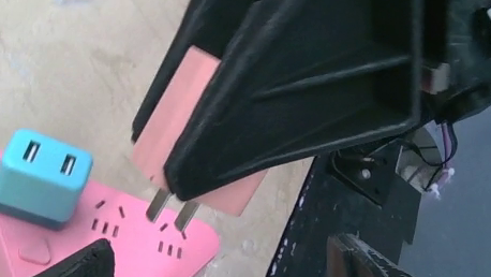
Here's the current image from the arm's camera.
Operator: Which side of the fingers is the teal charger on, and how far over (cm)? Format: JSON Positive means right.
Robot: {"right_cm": -9.1}
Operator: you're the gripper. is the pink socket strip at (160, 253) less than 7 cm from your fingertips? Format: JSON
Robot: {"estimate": false}
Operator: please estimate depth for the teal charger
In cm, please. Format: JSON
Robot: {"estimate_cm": 21.9}
